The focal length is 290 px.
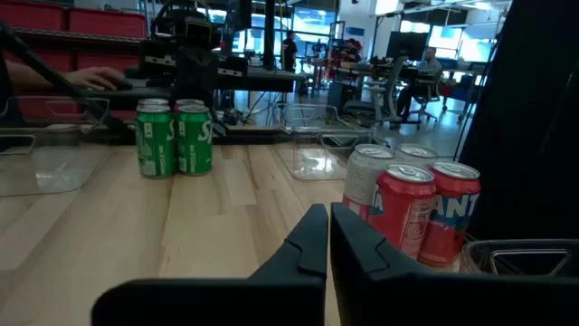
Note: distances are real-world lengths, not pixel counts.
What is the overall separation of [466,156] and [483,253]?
1484mm

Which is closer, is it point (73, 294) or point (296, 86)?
point (73, 294)

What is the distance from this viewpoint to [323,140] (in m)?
0.787

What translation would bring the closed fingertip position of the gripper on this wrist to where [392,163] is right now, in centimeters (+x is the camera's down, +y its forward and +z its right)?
(-2.0, 25.2, 11.3)

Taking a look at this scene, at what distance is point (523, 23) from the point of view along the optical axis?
1127 mm

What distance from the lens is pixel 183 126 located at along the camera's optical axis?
0.512 metres

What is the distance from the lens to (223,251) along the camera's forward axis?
14.22 inches

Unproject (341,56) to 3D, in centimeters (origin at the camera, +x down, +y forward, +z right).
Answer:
(-176.7, 481.5, 81.4)

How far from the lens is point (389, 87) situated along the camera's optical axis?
128.33 inches

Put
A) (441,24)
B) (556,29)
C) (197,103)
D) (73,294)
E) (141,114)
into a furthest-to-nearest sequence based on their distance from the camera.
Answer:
(441,24)
(556,29)
(197,103)
(141,114)
(73,294)

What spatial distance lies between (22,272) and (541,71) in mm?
1487

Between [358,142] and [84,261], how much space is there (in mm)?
597

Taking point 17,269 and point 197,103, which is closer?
point 17,269

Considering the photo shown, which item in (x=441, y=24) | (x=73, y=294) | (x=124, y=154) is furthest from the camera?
(x=441, y=24)

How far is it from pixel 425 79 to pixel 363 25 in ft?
6.130

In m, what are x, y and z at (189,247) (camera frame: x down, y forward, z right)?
(0.103, 0.363, -0.127)

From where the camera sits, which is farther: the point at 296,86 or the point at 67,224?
the point at 296,86

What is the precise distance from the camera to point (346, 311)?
0.253 feet

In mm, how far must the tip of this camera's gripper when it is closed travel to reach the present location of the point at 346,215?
19

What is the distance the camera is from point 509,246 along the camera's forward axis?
9.73 inches

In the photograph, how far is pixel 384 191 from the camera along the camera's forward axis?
324 mm

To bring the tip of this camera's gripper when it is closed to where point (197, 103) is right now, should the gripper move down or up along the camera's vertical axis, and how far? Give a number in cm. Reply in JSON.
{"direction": "up", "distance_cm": 13.1}

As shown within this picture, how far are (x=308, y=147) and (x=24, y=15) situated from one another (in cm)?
283.4

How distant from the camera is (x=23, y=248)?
1.094ft

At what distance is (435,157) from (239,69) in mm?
395

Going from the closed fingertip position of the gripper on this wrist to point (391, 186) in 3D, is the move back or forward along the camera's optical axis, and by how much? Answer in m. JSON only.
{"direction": "forward", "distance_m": 0.207}

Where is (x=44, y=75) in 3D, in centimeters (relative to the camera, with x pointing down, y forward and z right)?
(-17.9, 58.6, -49.9)
